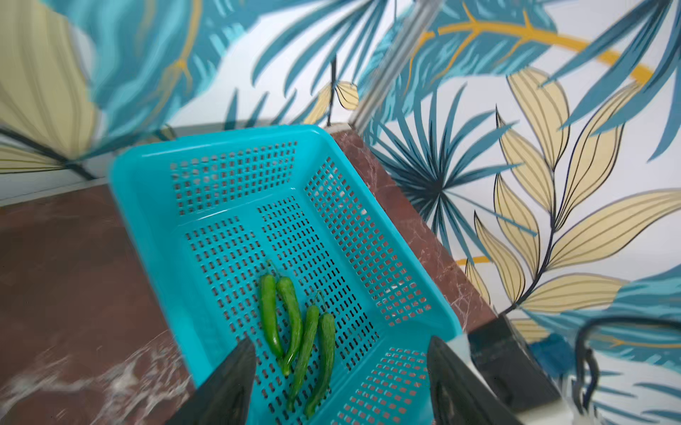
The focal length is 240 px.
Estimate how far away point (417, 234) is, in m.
0.523
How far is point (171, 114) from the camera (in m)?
0.315
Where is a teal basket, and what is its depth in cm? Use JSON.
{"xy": [230, 199], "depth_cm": 33.9}
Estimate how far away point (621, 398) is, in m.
0.472
